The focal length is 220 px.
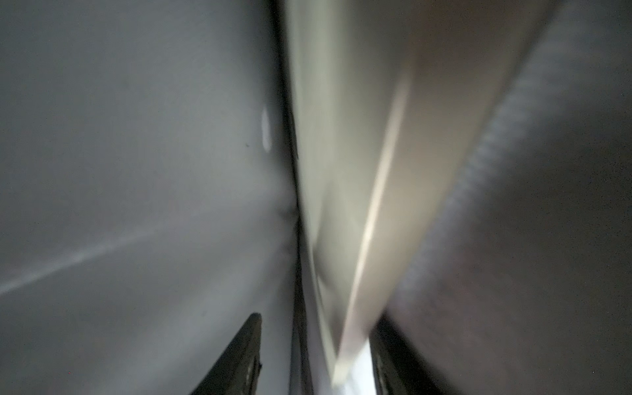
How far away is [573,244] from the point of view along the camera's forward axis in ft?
0.10

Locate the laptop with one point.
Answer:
(341, 171)

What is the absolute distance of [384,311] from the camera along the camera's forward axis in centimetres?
8.9

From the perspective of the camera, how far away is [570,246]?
3.0cm

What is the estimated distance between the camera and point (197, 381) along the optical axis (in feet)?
0.41

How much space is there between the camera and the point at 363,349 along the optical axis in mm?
114
